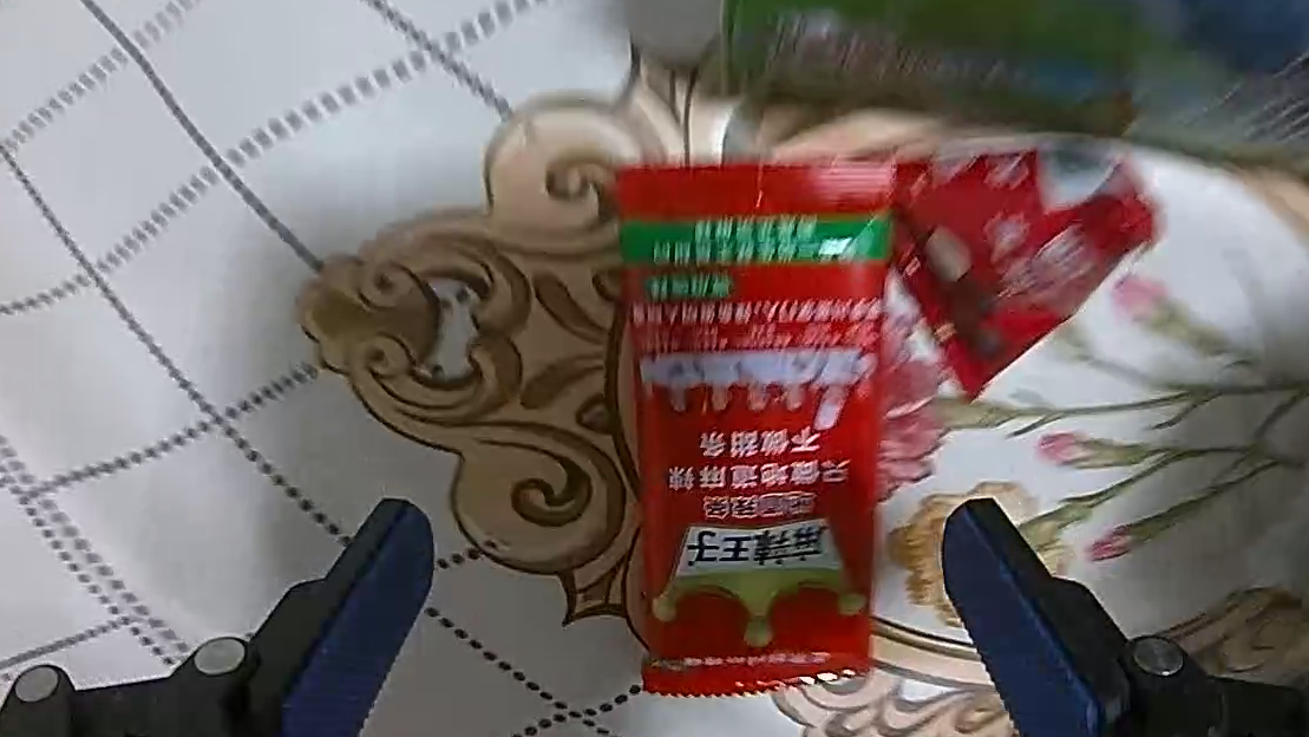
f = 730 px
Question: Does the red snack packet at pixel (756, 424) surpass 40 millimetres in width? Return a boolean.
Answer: True

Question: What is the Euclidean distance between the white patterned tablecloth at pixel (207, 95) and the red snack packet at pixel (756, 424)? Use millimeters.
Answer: 157

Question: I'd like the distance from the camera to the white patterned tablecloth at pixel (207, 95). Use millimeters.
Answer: 150

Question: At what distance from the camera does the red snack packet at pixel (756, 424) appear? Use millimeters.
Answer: 154

